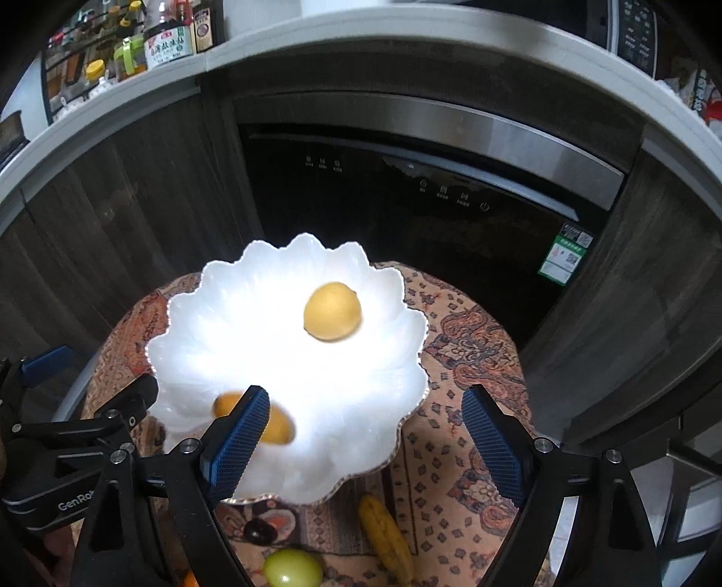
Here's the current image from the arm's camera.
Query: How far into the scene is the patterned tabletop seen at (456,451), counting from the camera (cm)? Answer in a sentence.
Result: It's 23.3cm away.
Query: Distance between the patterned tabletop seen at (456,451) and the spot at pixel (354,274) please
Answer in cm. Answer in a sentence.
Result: It's about 21.5cm.
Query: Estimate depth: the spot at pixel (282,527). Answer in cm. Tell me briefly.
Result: 18.9cm.
